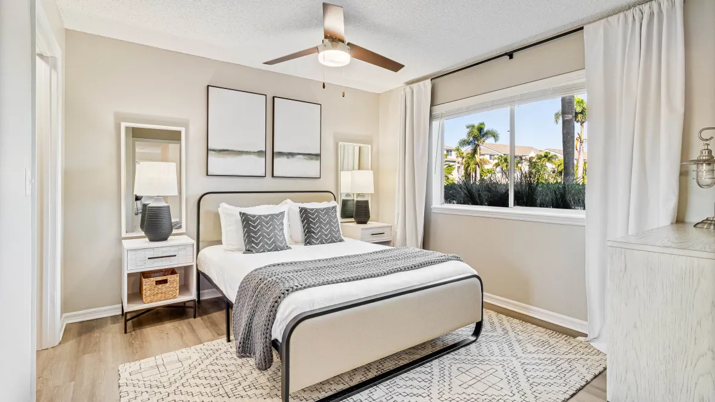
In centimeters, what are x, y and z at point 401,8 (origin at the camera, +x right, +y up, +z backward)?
(33, 143, -265)

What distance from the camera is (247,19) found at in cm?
284

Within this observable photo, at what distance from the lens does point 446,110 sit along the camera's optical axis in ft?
13.7

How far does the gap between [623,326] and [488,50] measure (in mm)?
2743

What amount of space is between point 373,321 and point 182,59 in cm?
317

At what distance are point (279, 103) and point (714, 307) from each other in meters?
3.90

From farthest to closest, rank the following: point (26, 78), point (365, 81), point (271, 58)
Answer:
1. point (365, 81)
2. point (271, 58)
3. point (26, 78)

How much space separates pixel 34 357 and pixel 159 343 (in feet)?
3.14

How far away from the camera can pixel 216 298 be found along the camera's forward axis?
386 cm

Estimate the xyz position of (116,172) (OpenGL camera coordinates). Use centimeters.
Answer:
(-222, 26, -329)

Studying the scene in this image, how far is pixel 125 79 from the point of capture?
3.30m

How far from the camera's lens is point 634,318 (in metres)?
1.58

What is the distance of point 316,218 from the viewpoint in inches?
143

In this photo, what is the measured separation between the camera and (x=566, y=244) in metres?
3.12

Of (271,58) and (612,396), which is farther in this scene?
(271,58)

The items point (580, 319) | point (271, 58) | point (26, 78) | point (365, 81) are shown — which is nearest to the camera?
point (26, 78)

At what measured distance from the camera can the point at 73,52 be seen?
3.07 m

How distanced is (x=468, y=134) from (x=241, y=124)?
8.42ft

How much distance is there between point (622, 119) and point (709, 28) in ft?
2.29

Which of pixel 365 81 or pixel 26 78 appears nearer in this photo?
pixel 26 78

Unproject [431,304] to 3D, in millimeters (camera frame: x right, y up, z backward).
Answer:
(511, -711, -2459)

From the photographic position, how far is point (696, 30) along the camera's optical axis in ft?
7.83

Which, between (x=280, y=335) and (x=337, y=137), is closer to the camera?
(x=280, y=335)
